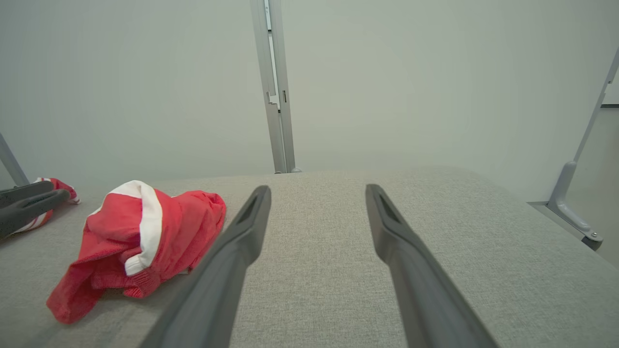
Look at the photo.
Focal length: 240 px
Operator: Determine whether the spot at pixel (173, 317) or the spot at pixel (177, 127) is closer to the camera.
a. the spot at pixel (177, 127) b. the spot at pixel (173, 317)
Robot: b. the spot at pixel (173, 317)
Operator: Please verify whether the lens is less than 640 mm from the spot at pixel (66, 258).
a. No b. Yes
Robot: b. Yes
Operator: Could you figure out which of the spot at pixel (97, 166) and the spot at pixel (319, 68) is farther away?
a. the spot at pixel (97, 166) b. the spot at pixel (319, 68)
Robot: a. the spot at pixel (97, 166)
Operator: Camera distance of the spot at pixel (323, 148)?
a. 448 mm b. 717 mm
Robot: b. 717 mm
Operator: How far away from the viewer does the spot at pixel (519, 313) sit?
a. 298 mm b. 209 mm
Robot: b. 209 mm
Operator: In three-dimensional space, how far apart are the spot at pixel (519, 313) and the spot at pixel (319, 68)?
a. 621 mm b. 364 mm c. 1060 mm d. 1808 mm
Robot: a. 621 mm
